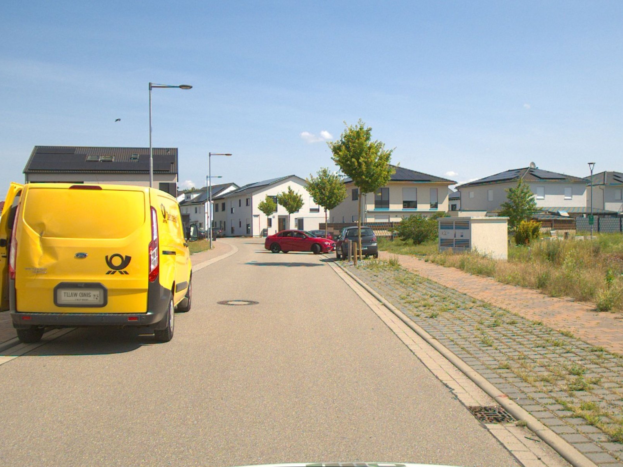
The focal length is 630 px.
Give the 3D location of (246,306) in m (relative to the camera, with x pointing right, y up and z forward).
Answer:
(-1.27, -1.35, 12.30)

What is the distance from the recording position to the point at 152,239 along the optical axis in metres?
7.74

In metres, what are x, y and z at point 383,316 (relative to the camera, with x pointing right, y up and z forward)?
(1.28, -1.40, 11.14)

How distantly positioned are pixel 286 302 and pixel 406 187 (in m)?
54.5

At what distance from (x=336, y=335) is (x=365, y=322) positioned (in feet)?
4.79

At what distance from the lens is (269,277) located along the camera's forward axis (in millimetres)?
19174

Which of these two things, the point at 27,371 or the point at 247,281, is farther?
the point at 247,281

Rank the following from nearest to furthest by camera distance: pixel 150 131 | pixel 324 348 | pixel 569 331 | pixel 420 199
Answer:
pixel 324 348 → pixel 569 331 → pixel 150 131 → pixel 420 199

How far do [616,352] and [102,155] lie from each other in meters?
61.6

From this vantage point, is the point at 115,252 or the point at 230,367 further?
the point at 115,252

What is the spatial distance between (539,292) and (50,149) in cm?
5910

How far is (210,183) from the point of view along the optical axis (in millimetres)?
44064

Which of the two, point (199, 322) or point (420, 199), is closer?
point (199, 322)

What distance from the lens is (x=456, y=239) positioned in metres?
29.8

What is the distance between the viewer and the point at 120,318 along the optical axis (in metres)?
7.55

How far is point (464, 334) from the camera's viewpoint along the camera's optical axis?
29.1 ft

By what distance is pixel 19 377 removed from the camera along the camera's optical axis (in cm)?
655

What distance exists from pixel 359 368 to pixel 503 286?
8.72m

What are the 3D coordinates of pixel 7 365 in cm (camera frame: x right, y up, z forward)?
(-340, -141, 711)

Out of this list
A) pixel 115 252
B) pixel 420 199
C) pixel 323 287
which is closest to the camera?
pixel 115 252

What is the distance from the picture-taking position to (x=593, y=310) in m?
10.6

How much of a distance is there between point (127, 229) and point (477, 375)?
14.3 ft

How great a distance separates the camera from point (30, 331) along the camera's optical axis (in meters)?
7.71
